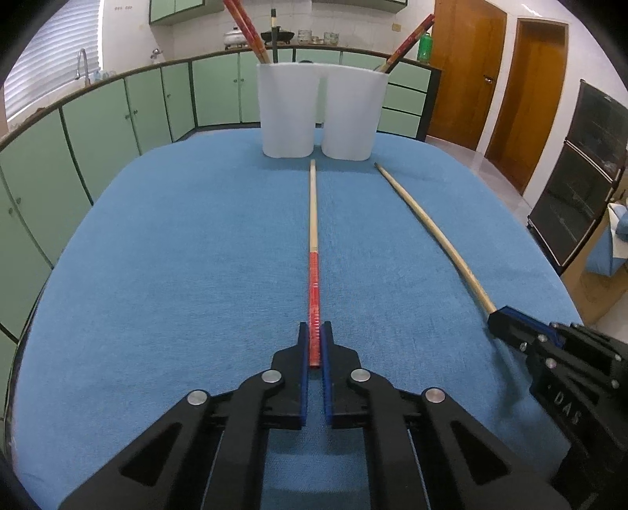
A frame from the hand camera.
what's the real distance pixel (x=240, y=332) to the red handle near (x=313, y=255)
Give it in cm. 7.0 cm
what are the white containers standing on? a table with a blue cover
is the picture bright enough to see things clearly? yes, it's evenly lit and mostly sharp, with a wide-angle curve to it.
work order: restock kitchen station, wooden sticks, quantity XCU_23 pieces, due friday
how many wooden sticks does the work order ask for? XCU_23 pieces
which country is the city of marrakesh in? morocco
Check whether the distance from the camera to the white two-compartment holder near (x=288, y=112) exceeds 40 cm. nope
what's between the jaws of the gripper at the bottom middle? the red end of a thin wooden stick is between its jaws.
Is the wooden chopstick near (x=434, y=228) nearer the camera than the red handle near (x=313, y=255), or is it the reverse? the red handle
